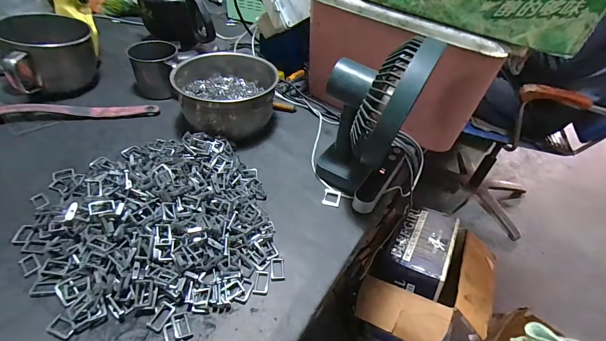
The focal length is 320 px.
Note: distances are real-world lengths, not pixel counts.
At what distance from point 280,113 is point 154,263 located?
13.55 inches

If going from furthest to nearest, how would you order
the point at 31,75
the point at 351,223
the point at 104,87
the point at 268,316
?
the point at 104,87
the point at 31,75
the point at 351,223
the point at 268,316

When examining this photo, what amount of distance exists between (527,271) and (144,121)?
1.451 metres

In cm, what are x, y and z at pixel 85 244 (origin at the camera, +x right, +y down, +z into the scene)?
(-23.3, 8.0, 33.9)

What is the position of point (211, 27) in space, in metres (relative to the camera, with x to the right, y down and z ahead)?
(-0.176, -0.275, 0.607)

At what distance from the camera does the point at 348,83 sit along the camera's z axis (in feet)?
1.256

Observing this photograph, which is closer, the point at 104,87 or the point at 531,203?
the point at 104,87

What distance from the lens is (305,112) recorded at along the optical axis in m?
0.591

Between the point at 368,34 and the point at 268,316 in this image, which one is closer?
the point at 268,316

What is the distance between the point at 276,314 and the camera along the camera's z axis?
33.0 centimetres

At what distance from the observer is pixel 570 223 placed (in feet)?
4.662

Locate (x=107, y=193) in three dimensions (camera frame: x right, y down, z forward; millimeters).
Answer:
(-238, 28, 384)

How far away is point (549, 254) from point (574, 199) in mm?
470

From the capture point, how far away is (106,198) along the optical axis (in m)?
0.375

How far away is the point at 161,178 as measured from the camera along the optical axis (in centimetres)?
38.4

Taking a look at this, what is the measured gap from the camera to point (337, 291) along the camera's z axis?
1.023m

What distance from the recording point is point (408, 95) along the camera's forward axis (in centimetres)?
31.4

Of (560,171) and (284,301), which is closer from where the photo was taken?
(284,301)

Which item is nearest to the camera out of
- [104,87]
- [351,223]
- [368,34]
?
[351,223]

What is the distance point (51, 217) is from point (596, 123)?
1501 mm

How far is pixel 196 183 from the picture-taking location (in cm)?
40.6

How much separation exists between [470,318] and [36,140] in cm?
89.0

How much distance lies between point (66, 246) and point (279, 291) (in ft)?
0.796
